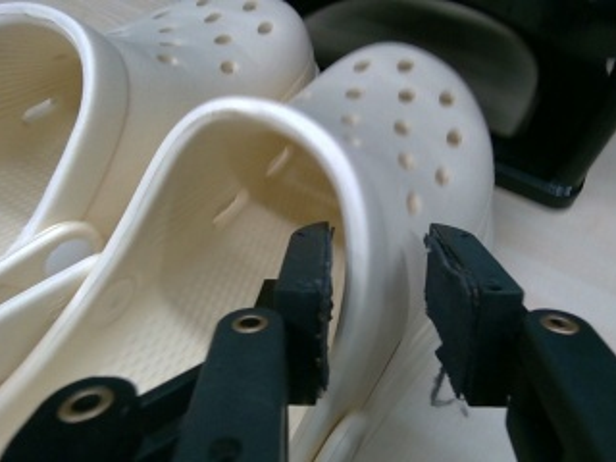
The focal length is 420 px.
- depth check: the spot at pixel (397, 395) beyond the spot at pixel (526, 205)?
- No.
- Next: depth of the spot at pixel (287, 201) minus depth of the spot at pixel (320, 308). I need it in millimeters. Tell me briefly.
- By about 110 mm.
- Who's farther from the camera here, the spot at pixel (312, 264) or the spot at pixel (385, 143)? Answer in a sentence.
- The spot at pixel (385, 143) is further.
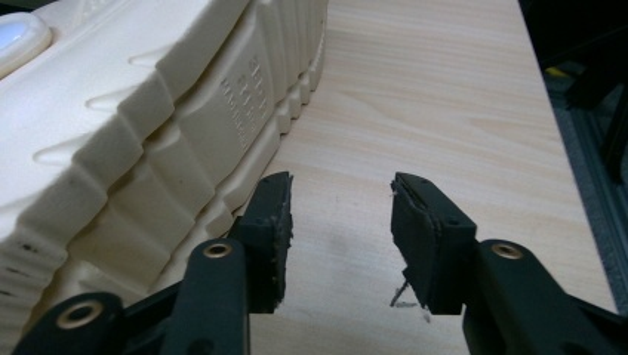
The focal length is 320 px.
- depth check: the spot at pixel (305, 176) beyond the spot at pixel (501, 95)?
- No.
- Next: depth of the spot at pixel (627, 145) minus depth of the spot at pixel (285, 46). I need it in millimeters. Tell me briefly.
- By about 858 mm.
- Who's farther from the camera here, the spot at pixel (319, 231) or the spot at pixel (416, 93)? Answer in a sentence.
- The spot at pixel (416, 93) is further.
